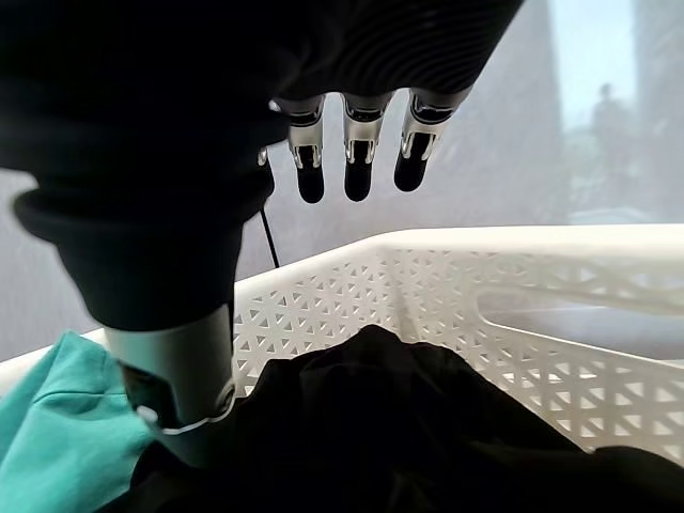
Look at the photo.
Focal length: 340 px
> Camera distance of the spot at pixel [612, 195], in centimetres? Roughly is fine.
Depth: 30 centimetres.
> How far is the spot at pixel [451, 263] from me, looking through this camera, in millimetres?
Somewhere near 245 millimetres.
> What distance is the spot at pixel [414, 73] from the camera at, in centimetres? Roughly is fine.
The depth is 8 centimetres.
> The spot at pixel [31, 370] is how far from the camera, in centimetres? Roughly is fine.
That's 15 centimetres.
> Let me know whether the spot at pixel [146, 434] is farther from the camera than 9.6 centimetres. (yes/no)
yes
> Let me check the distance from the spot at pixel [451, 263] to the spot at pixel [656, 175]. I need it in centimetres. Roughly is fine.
approx 20 centimetres
